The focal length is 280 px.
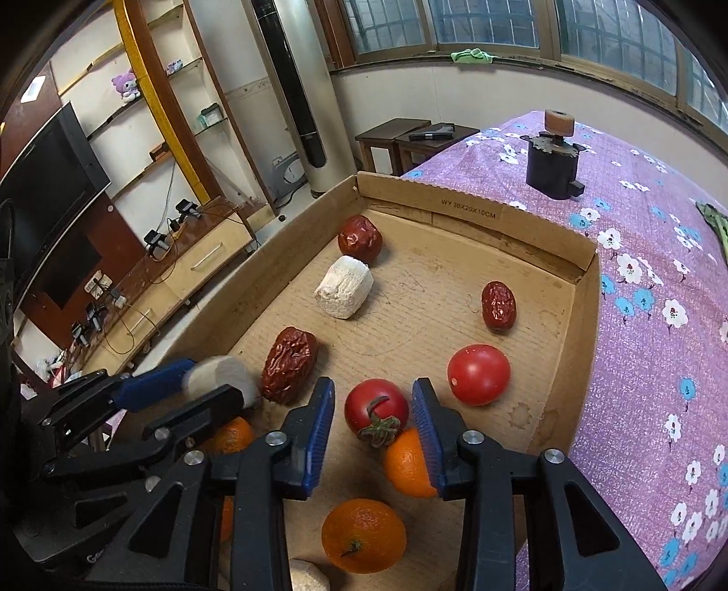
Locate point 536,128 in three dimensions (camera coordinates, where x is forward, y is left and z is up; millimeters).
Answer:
(350, -291, 326)

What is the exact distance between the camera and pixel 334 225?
0.224 meters

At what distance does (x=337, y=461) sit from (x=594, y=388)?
0.499ft

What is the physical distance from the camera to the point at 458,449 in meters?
0.076

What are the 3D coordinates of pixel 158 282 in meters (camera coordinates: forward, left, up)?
(1.212, 1.175, 0.172)

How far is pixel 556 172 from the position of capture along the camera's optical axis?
20.9cm

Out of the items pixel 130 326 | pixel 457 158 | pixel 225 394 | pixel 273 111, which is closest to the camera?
pixel 225 394

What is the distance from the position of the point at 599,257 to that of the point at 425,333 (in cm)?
12.7

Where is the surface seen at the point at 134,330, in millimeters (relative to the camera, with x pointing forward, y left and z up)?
(1194, 1379, -99)

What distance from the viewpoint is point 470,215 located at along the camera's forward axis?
0.187 meters

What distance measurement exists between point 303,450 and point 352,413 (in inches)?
1.68

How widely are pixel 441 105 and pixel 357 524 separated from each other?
161.3 centimetres

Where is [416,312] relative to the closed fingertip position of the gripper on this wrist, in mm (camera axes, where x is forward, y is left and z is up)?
(43, -27, 37)

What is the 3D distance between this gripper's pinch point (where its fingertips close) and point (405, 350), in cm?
3.7

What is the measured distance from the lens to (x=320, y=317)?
18.1 centimetres

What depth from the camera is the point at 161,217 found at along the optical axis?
1373 millimetres

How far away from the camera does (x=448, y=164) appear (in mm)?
283

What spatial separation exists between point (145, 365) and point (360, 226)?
176.3 cm

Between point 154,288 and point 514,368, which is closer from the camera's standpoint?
point 514,368

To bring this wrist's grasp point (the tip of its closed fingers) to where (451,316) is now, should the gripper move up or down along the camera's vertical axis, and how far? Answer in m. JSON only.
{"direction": "up", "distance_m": 0.035}

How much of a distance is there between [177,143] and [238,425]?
1.840 m

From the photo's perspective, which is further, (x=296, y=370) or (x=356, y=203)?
(x=356, y=203)

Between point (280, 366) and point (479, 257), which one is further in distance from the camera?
point (479, 257)

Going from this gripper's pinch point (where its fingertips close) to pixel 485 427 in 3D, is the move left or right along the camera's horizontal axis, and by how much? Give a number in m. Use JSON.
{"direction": "right", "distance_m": 0.057}

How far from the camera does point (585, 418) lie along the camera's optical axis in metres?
0.115

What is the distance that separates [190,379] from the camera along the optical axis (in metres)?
0.128

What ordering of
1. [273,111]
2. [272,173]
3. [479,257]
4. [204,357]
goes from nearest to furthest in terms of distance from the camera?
[204,357] → [479,257] → [273,111] → [272,173]
